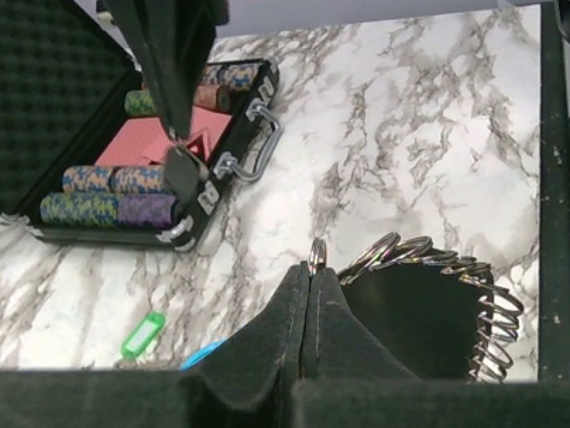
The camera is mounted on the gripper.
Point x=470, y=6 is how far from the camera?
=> Depth: 77.0cm.
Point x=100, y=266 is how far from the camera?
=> Depth: 59.9cm.
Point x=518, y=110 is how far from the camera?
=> Depth: 56.3cm.
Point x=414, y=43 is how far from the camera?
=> Depth: 71.0cm.
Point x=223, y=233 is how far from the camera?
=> Depth: 57.4cm.
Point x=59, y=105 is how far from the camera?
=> Depth: 71.7cm.
